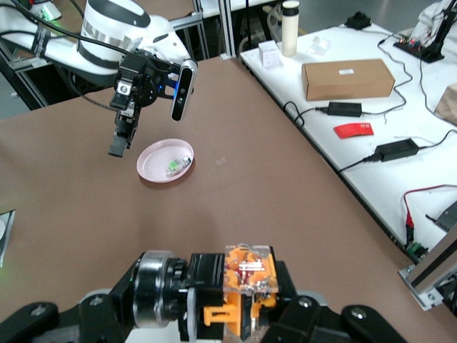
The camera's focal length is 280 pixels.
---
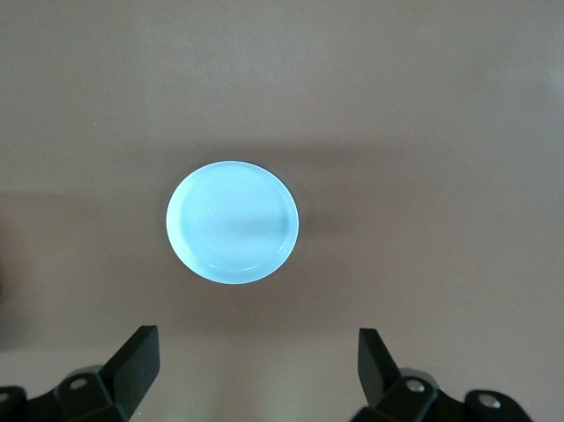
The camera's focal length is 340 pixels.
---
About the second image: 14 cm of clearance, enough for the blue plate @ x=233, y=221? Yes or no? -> No
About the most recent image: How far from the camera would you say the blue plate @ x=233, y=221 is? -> That's 49.3 cm.
